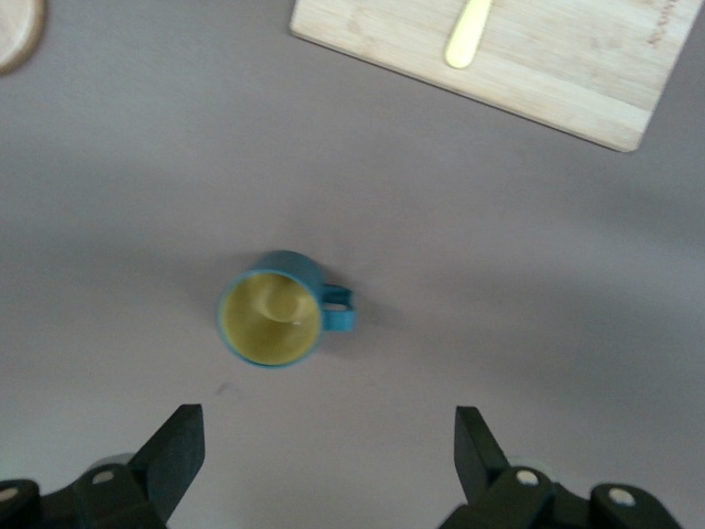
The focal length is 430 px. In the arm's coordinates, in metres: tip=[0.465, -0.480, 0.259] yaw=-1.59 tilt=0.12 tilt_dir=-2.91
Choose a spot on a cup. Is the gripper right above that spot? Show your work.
Cup: pixel (278, 308)
Going straight down, the gripper lands at: (337, 277)
Offset right in the picture ≈ -0.057 m
Offset up in the picture ≈ -0.023 m
Picture right, in the arm's axes = (cos(yaw), sin(yaw)) = (cos(-1.59), sin(-1.59)) = (-0.019, -1.000)
Picture up, in the arm's axes = (-sin(yaw), cos(yaw)) = (1.000, -0.019)
Move = offset right · picture right + offset up · picture up = -0.057 · (-0.019, -1.000) + (-0.023) · (1.000, -0.019) = (-0.022, 0.057) m
Goal = tip + move = (0.465, -0.480) + (-0.022, 0.057) = (0.443, -0.423) m
Distance to move = √((-0.022)² + 0.057²) = 0.061 m
Lined up (within 0.02 m)? 0.061 ≥ 0.02, so no
